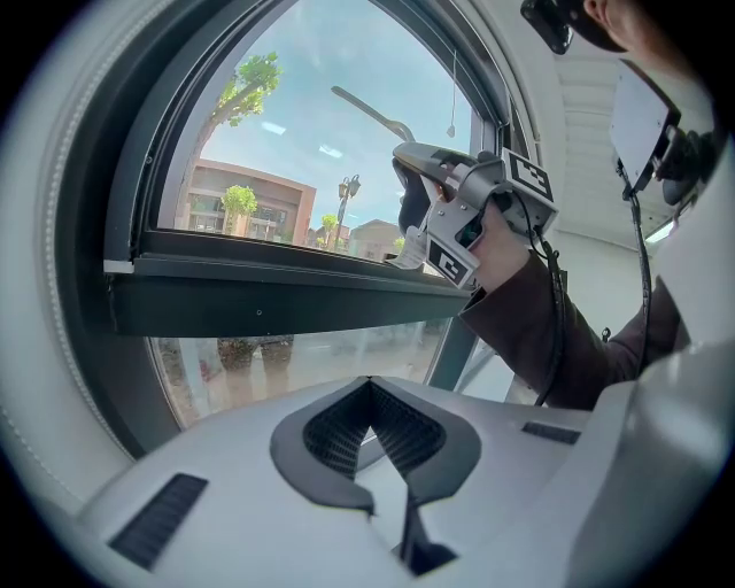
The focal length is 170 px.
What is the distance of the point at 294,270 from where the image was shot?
18.4 cm

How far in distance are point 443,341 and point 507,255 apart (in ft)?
2.146

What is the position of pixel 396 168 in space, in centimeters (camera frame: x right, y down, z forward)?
(3.9, -16.7, 20.0)

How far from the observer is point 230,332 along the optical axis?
0.512 feet

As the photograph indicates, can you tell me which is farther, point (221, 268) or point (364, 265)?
point (364, 265)

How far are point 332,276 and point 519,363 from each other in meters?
0.243

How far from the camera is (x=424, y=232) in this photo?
0.183 meters

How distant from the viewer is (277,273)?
0.558ft

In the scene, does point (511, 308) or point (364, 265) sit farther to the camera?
point (364, 265)

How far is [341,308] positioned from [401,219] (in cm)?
14.2

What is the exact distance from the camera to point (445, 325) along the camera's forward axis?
0.711 meters

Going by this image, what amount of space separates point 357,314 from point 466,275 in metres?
0.165

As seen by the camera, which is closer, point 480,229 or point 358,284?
point 480,229

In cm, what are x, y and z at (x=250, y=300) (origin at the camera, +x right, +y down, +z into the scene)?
(-12.3, 0.8, 16.3)

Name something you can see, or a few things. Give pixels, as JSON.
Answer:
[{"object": "squeegee", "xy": [368, 109]}]

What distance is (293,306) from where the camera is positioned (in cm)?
19.5

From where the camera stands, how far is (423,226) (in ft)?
0.613

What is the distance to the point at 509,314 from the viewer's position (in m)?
0.141
